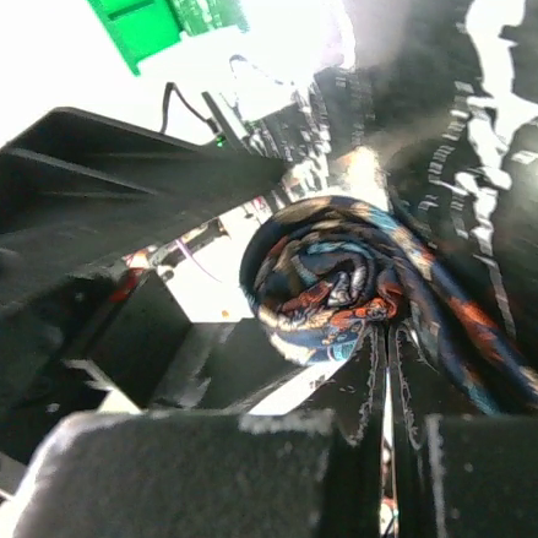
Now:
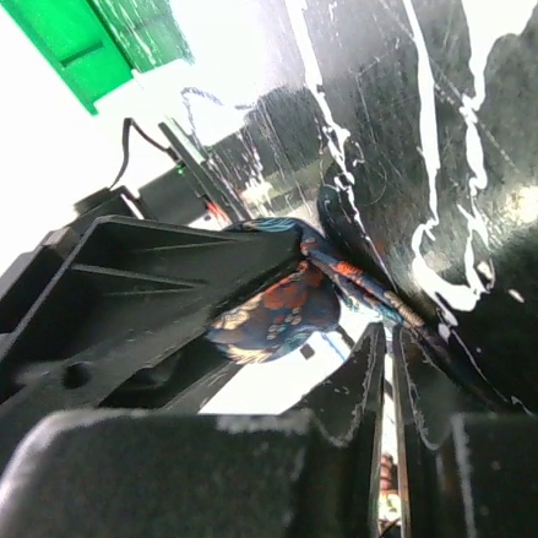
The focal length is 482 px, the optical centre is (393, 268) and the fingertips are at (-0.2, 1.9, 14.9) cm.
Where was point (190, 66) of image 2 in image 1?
[243, 34]
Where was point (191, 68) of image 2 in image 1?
[244, 35]
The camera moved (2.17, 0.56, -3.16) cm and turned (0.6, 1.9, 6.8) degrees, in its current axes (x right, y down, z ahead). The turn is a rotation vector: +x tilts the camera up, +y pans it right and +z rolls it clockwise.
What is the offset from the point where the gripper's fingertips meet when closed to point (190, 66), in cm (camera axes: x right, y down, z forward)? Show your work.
In image 1: (243, 34)
Lens distortion: small
Corrected for the turn = (243, 34) rotated by (-0.6, -1.9, -6.8) degrees = (199, 58)
Shift in x = 199 - 190 = 9 px, too small to triangulate
Depth ≈ 20.0 cm
Right of the camera = (x - centre x) · depth / focal length = (190 - 393) · 20.0 / 482 = -8.4 cm
Down from the camera = (y - centre y) · depth / focal length = (66 - 268) · 20.0 / 482 = -8.4 cm
Offset = (right, down, depth) - fingertips = (-8.4, -8.4, 20.0) - (-0.2, 1.9, 14.9) = (-8.2, -10.3, 5.1) cm
Between the fingers? no
